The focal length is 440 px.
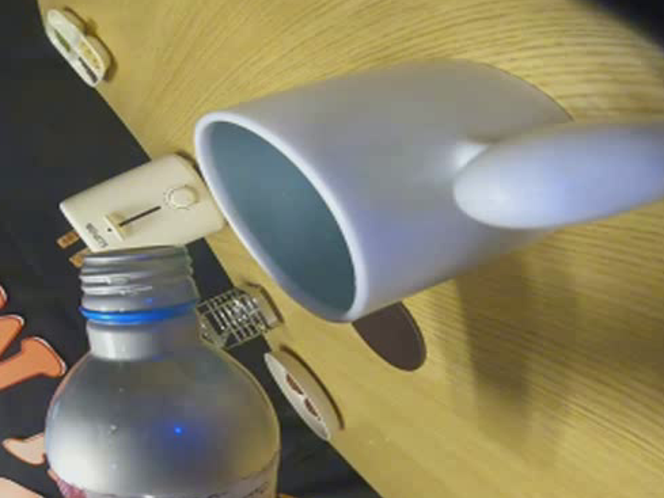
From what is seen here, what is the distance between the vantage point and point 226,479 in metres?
0.089

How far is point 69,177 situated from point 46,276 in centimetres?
22.7

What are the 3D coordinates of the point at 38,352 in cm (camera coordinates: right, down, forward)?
(-59.5, 22.9, 74.2)

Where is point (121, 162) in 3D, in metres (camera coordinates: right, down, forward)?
(-0.353, -0.192, 0.718)

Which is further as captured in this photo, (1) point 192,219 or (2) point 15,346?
(2) point 15,346

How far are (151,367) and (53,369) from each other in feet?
2.979

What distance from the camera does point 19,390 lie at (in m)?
0.739

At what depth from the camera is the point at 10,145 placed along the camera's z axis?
59.4cm

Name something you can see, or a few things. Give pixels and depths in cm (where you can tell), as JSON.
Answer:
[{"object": "table", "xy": [587, 425]}, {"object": "bottle", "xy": [163, 438], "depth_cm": 8.5}, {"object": "blue ring", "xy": [135, 315]}, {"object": "cream-coloured switch box", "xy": [143, 205], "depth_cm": 45.8}, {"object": "white cup", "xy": [371, 182]}]

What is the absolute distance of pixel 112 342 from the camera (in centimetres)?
9.1

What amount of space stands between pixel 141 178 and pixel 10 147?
36.6 cm

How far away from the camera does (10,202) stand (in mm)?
624

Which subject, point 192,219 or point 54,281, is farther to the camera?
point 54,281

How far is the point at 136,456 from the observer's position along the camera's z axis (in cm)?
8.1

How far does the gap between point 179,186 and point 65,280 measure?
1.470 ft

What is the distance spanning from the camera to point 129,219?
45.4 cm

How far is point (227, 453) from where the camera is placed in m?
0.091
